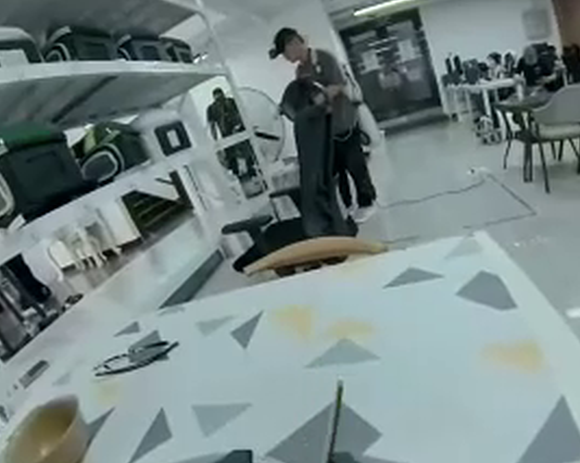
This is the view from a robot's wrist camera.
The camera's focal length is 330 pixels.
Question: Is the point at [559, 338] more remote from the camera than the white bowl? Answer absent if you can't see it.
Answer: absent

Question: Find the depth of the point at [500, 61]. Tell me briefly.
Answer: Somewhere near 4268 millimetres.

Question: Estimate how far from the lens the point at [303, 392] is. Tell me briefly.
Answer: Roughly 277 millimetres.

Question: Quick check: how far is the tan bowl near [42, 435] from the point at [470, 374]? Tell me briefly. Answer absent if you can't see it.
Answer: They're about 483 millimetres apart.

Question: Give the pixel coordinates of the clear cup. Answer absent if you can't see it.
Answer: absent

